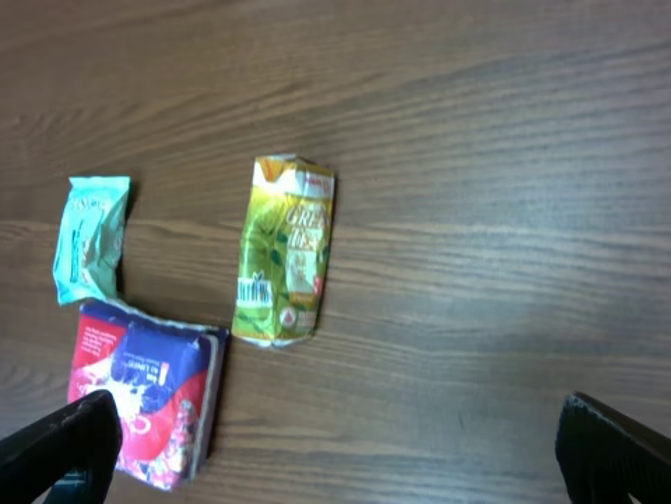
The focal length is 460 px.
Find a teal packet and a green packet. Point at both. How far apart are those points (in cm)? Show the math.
Teal packet: at (92, 224), depth: about 42.7 cm
Green packet: at (285, 238), depth: about 33.2 cm
Gap in the image plane: about 19.4 cm
Depth gap = 42.7 - 33.2 = 9.5 cm
Distance = sqrt(gap in the image plane^2 + depth gap^2) = sqrt(19.4^2 + 9.5^2) = 21.6 cm
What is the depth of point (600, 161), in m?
0.294
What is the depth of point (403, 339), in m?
0.336
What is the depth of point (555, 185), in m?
0.303
